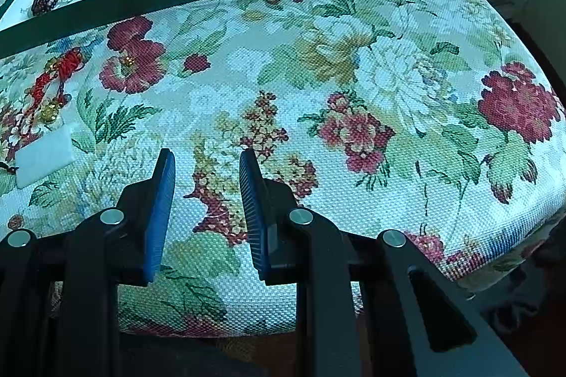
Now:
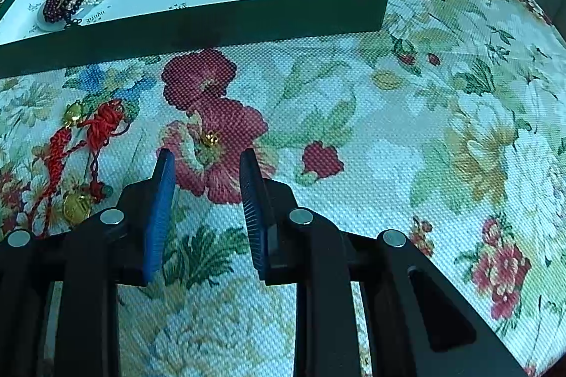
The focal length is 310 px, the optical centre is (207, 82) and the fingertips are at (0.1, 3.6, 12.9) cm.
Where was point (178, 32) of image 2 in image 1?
[119, 7]
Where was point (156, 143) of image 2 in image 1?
[99, 70]
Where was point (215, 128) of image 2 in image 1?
[134, 56]
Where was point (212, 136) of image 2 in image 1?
[132, 60]
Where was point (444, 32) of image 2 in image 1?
out of view
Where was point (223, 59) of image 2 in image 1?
[145, 20]
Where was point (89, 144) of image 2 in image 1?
[59, 76]
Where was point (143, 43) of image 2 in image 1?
[97, 17]
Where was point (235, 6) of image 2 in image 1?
out of view
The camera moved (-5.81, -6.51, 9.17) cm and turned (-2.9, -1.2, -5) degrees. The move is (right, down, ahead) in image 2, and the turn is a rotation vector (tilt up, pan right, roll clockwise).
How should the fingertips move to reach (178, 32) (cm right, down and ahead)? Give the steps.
Same point in image 1: (119, 7)
Lens distortion: too large to triangulate
Estimated depth ≈ 19.5 cm
Right of the camera = (x − centre x) × depth / focal length = (178 − 207) × 19.5 / 310 = -1.8 cm
Down from the camera = (y − centre y) × depth / focal length = (32 − 82) × 19.5 / 310 = -3.1 cm
From the fingertips = (right, down, depth) − fingertips = (-1.8, -3.1, 19.5) − (0.1, 3.6, 12.9) = (-1.9, -6.7, 6.6) cm
Between the fingers? no
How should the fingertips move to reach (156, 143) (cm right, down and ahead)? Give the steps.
Same point in image 1: (99, 70)
Lens distortion: small
With the camera's turn undone = (99, 70) rotated by (2.9, 1.2, 5) degrees = (108, 45)
Disparity in y = 45 − 143 = -98 px
Pixels from centre = 45 − 82 = -37 px
Depth = (focal length × move down − pixels from centre × move ahead) / disparity = (310 × (-6.51) − (-37) × 9.17) / (-98) = (-2018.1 − (-339.29)) / (-98) = -1678.81 / (-98) = 17.1 cm
Right of the camera ≈ -2.9 cm
Down from the camera ≈ 3.5 cm
From the fingertips = (right, down, depth) − fingertips = (-2.9, 3.5, 17.1) − (0.1, 3.6, 12.9) = (-3.0, -0.1, 4.2) cm
Between the fingers? no
